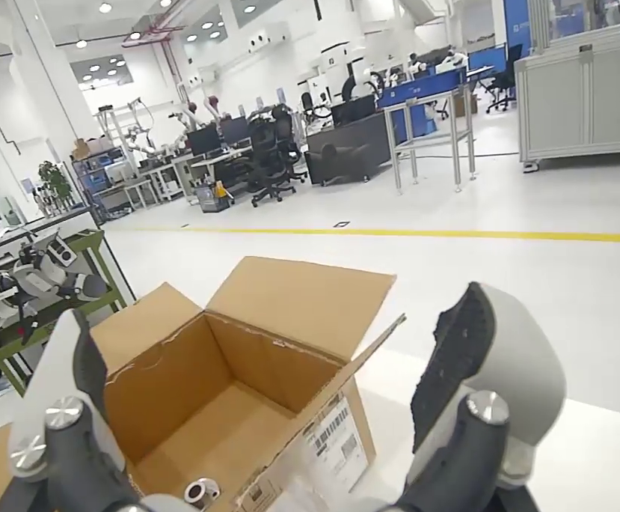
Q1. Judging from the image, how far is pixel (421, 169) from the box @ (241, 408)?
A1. 4.13 meters

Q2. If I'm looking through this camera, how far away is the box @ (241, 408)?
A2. 0.57 meters

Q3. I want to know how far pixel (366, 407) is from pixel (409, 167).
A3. 4.24 meters

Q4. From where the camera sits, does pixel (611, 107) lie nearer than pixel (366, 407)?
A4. no

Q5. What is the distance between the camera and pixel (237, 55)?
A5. 6.67 meters

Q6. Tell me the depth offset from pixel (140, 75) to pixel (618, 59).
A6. -3.81 meters

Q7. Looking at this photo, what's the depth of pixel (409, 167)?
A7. 4.43 meters

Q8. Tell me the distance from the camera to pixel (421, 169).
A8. 4.26 meters

